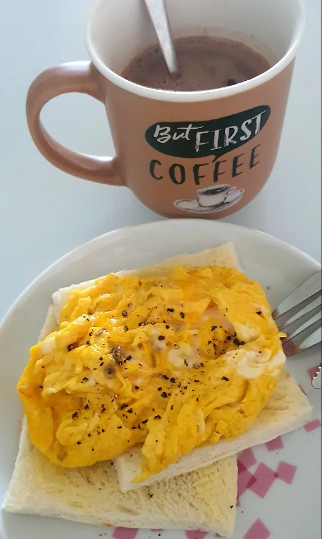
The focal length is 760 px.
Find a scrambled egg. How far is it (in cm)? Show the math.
Pixel: (151, 368)
Edges: (26, 412), (274, 324)
Size in the image = √((274 − 26)² + (412 − 324)²) = 263 px
Real size ≈ 13.1 cm
Depth = focal length × real size / size in the image = 760 × 13.1 / 263 = 37.9 cm
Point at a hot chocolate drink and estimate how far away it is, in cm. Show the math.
Pixel: (196, 65)
Edges: (122, 72), (267, 60)
Size in the image = √((267 − 122)² + (72 − 60)²) = 145 px
Real size ≈ 7.6 cm
Depth = focal length × real size / size in the image = 760 × 7.6 / 145 = 39.8 cm
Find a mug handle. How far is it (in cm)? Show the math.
Pixel: (46, 142)
Edges: (52, 68), (86, 179)
Size in the image = √((86 − 52)² + (179 − 68)²) = 116 px
Real size ≈ 5.7 cm
Depth = focal length × real size / size in the image = 760 × 5.7 / 116 = 37.3 cm
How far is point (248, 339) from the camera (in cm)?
38.6
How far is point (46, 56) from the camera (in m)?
0.514
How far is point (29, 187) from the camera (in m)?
0.468
